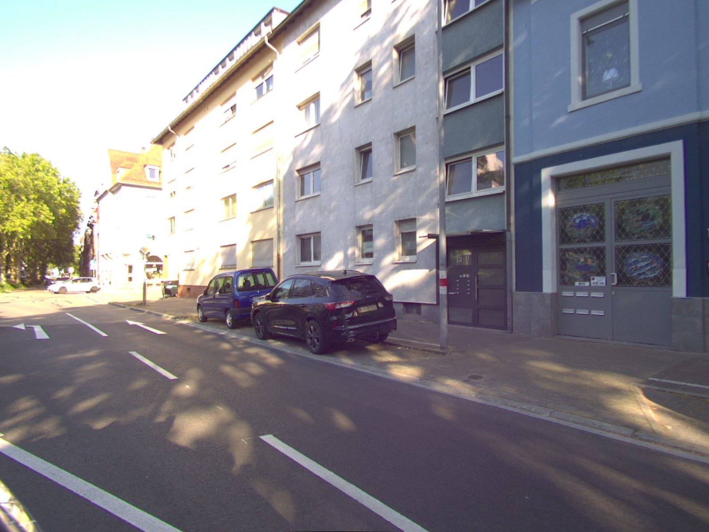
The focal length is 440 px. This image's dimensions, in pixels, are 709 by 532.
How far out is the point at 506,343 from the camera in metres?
9.44

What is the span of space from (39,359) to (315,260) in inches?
456

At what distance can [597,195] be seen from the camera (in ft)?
31.6

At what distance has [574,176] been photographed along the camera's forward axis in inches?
396

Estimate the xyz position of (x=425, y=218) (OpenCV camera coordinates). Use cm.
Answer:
(209, -135, 1314)

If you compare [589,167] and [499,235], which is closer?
[589,167]

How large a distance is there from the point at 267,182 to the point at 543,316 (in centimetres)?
1490

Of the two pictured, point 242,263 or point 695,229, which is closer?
point 695,229

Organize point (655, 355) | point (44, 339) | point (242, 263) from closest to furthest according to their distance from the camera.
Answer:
point (655, 355), point (44, 339), point (242, 263)

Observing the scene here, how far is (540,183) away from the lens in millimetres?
10398

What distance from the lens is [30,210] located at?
146ft

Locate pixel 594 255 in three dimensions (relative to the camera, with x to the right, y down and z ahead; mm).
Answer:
(5190, -225, 9710)

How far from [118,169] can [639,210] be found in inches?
2081

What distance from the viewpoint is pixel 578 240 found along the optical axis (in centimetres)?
997

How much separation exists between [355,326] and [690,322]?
19.7ft

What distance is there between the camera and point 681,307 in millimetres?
8181

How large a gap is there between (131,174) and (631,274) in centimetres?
5180

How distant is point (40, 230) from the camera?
52739 millimetres

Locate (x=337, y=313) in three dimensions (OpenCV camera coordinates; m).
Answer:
(-0.33, 0.89, 8.58)

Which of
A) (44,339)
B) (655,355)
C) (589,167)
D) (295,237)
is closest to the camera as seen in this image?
(655,355)

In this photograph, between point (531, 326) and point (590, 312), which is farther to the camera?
point (531, 326)

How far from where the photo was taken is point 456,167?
1299 centimetres

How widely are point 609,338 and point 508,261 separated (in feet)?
9.32
